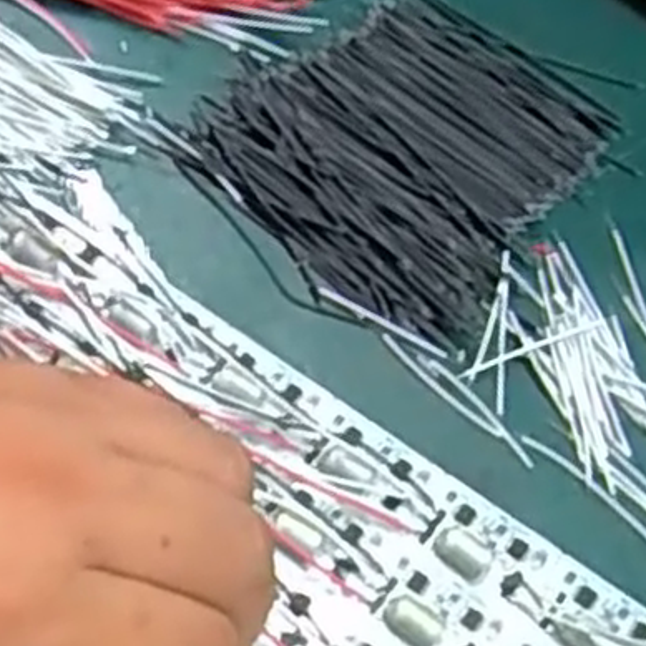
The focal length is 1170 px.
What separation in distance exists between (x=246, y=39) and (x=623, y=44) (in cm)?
12.4

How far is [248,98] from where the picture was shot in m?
0.359

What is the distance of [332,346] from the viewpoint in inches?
12.74

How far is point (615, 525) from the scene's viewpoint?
11.91 inches

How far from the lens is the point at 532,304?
0.332 m

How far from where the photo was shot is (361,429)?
1.014 ft

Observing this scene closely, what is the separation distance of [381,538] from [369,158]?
118 millimetres

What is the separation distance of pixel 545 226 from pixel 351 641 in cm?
13.8

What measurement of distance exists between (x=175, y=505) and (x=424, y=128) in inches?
7.14

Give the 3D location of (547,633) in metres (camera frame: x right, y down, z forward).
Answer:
(0.054, 0.075, 0.284)

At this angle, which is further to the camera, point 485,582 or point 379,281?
point 379,281

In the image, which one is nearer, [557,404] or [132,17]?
[557,404]

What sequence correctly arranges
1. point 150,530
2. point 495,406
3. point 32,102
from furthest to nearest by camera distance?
1. point 32,102
2. point 495,406
3. point 150,530

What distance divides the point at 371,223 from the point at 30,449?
0.509 feet

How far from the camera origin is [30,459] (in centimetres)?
20.4

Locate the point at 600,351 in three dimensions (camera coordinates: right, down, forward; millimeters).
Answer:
(76, 8, 325)

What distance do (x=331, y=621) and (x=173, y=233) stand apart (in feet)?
0.403

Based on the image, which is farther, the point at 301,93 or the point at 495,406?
the point at 301,93

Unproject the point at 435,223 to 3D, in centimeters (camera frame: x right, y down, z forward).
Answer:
(3.2, -2.9, 33.9)

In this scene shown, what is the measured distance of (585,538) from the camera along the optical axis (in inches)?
11.83

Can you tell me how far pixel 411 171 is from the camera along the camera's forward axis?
1.149 ft

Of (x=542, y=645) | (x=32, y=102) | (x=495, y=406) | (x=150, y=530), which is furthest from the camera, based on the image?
(x=32, y=102)

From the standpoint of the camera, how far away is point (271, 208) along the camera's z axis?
34.1 cm
